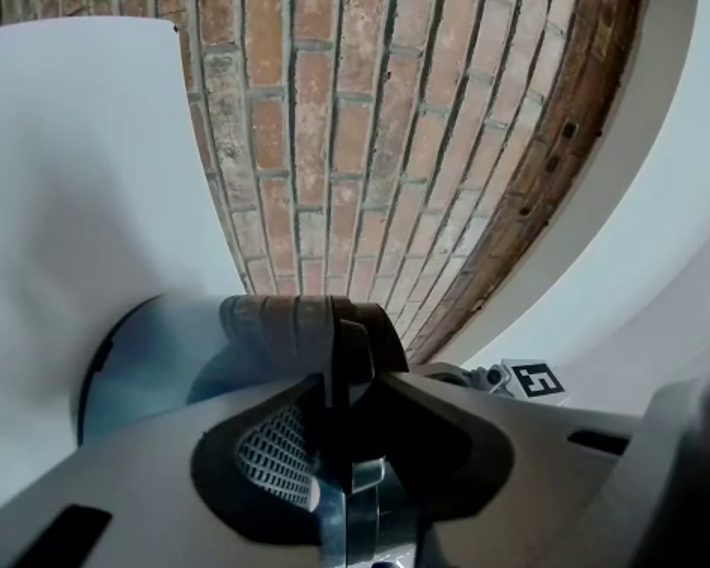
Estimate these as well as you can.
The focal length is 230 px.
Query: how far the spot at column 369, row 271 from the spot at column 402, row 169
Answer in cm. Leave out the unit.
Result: 24.4
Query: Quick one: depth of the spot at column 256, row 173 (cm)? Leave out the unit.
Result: 30.6
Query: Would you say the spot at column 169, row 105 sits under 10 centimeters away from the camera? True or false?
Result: false
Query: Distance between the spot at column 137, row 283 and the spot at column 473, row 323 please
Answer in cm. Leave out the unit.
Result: 82.5
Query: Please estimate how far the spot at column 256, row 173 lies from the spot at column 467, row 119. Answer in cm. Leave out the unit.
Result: 33.3
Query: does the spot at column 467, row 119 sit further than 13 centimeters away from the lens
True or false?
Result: true
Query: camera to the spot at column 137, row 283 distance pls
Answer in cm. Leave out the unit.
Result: 15.4
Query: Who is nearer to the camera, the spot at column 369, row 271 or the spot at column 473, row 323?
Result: spot at column 369, row 271
